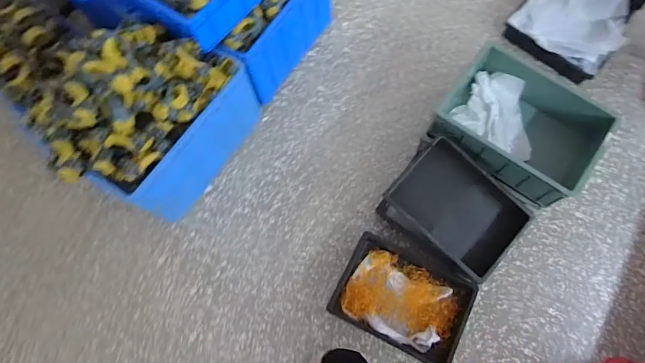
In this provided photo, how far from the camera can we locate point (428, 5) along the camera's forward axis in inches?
65.80

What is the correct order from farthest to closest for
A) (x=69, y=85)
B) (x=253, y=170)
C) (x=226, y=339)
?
(x=253, y=170), (x=226, y=339), (x=69, y=85)

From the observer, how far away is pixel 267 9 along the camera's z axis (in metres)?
1.320

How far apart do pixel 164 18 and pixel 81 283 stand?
0.967 meters

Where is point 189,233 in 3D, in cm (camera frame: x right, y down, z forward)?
(-48.4, 19.2, 142.8)

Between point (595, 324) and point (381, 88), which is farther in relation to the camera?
point (381, 88)

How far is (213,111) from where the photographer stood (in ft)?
4.193

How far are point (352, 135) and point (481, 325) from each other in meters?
0.833

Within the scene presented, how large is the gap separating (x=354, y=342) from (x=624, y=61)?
1.519 meters

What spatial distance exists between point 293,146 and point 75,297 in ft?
3.076

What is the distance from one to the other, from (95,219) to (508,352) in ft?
5.026

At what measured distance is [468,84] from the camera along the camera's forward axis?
4.358 feet

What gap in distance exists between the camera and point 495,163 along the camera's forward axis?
118.5cm

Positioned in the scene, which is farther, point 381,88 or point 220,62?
point 381,88

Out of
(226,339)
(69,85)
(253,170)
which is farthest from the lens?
(253,170)

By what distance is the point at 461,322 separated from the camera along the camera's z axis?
3.820ft

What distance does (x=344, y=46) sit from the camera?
1.663m

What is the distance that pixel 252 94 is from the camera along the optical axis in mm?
1426

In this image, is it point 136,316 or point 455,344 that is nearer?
point 455,344

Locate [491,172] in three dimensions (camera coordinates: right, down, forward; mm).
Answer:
(563, -31, 1208)

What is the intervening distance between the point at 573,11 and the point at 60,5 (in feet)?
6.936

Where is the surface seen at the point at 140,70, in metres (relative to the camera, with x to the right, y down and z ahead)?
(-0.520, -0.320, 1.133)

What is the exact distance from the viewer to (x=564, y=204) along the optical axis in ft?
4.267
